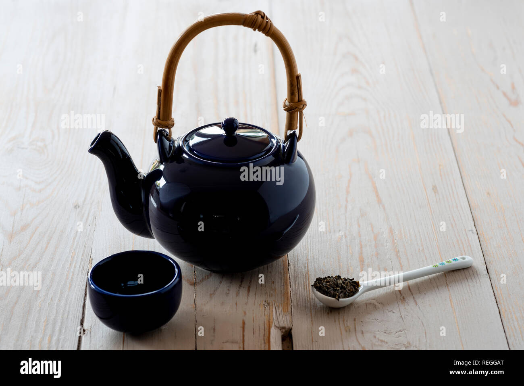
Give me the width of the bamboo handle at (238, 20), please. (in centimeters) 11.6 cm.
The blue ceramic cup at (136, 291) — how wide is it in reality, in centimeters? 7.5 cm.
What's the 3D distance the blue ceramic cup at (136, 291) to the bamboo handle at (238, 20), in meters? 0.248 m.
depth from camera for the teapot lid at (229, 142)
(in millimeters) 740 mm.
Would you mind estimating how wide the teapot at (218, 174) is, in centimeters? 19.5 cm.
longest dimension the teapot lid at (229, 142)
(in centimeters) 8.2 cm.
